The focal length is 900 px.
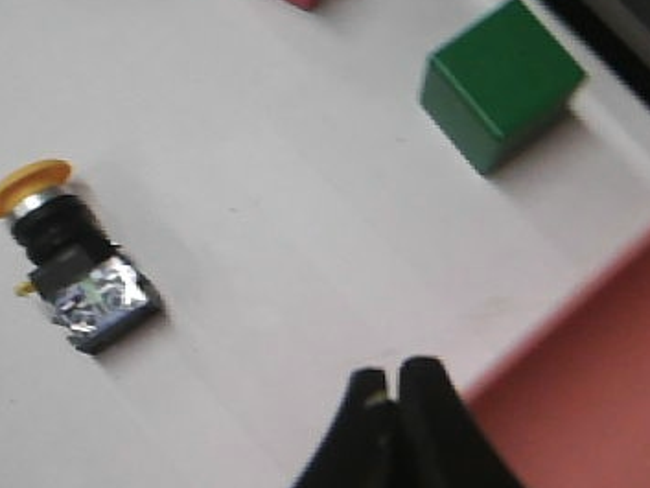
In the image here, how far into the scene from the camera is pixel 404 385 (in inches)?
4.18

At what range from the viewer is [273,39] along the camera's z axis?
42.2 centimetres

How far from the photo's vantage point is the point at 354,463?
8.9 cm

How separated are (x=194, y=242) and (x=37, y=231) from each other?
65mm

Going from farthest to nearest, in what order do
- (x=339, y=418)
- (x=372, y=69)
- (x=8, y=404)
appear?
(x=372, y=69), (x=8, y=404), (x=339, y=418)

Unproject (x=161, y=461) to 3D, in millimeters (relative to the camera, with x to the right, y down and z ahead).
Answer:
(-66, 88, 383)

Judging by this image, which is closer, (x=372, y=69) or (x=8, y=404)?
(x=8, y=404)

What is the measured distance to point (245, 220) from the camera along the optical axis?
40.4 centimetres

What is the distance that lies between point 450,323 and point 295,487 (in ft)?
1.022

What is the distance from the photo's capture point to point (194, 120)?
16.33 inches

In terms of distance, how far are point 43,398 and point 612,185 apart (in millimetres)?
261

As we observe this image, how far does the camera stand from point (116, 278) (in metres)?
0.372

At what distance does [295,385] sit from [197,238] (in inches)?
3.03

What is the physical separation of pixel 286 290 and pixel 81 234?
87 mm

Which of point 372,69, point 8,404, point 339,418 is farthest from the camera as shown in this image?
point 372,69

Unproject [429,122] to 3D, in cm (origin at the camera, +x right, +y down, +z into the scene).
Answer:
(4.8, -5.6, 41.1)

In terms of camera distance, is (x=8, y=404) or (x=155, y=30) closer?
(x=8, y=404)

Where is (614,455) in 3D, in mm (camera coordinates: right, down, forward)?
(119, 87, 372)

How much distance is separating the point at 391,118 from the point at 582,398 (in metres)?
0.148

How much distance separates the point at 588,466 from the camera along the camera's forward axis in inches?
14.61

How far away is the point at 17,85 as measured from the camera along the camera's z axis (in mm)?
420

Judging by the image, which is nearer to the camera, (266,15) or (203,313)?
(203,313)

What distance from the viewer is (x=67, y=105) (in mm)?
418
